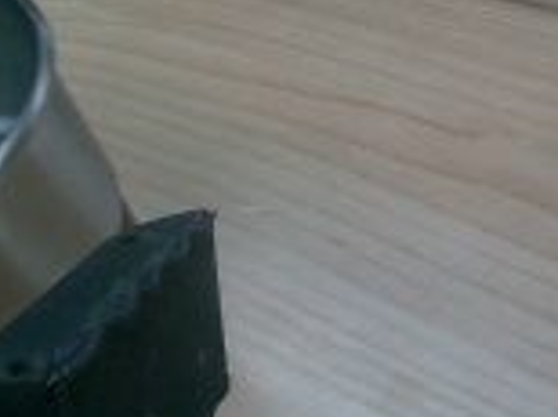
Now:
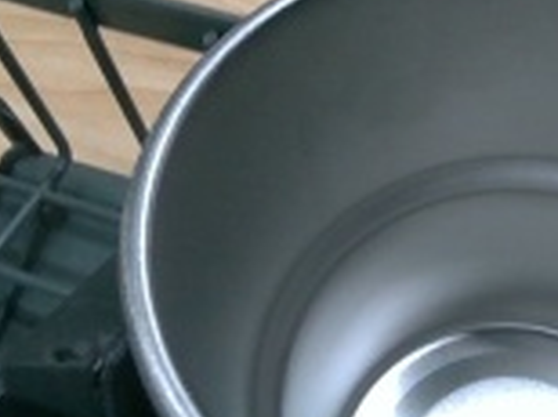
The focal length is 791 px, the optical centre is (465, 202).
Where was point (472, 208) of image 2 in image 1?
out of view
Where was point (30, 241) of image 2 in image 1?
out of view
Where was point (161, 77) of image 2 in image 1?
out of view
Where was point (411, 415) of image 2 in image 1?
out of view
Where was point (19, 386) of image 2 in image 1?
on the gripper
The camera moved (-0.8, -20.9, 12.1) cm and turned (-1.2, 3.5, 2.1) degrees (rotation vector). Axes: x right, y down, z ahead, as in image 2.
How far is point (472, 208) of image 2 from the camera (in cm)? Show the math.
Match in image 1: out of view, so can't triangulate
Depth ~ 11.3 cm
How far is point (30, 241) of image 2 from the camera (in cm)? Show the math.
Match in image 1: out of view, so can't triangulate
Depth ~ 18.2 cm
